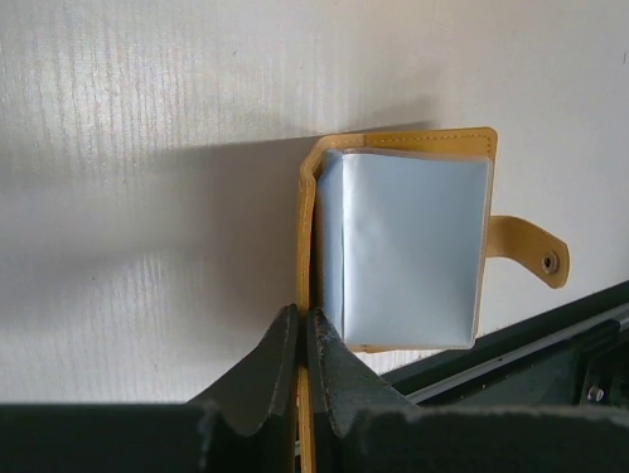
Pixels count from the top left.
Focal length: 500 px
Along the viewing direction, how far away is the surface at [140, 78]? (Unit: centimetres) No need to be exact.
16 cm.
depth from camera for the surface at [506, 305]
(Unit: centimetres) No need to be exact.
31 cm.
If I'm looking through this camera, how far away is the surface at [161, 213]? (Unit: centimetres) No need to be exact.
17 cm.
Between the surface at [291, 363] and the surface at [300, 92], which is at greater depth?
The surface at [300, 92].
